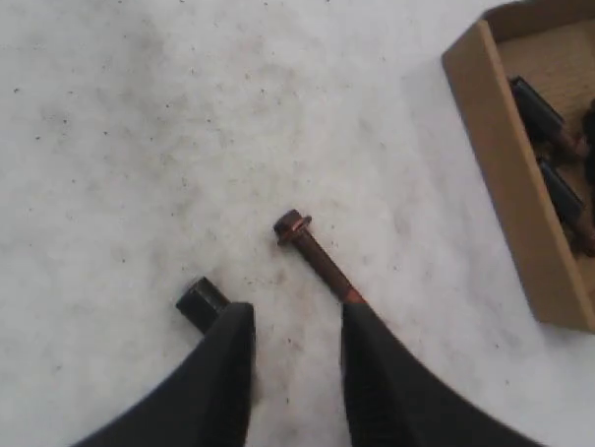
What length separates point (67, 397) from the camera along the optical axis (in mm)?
210

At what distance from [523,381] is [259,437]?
13.9 cm

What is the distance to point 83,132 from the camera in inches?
8.73

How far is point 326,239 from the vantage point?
0.241 m

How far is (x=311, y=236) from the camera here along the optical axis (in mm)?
229

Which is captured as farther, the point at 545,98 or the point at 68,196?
the point at 545,98

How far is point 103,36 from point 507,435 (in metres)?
0.233

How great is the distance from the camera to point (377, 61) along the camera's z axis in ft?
0.841

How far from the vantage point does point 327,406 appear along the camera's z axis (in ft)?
0.765

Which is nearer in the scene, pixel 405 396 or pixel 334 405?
pixel 405 396

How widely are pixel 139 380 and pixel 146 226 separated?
0.068m

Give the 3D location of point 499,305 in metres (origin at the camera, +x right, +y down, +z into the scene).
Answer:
(0.106, 0.043, 0.257)

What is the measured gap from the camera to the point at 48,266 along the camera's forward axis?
0.214m

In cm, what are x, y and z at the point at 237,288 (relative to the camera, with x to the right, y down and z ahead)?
(-2.8, 3.1, 22.9)

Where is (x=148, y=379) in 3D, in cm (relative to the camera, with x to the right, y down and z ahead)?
(-6.6, 6.9, 21.8)

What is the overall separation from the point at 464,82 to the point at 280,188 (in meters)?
0.112

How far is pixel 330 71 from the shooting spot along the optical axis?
250mm

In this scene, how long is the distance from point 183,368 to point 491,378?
21.2 cm

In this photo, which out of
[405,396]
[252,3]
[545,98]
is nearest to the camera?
[405,396]

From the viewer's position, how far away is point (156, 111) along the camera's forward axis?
0.230 metres

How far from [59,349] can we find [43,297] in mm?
23

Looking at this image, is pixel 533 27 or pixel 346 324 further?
pixel 533 27

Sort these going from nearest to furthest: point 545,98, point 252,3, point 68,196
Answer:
1. point 68,196
2. point 252,3
3. point 545,98
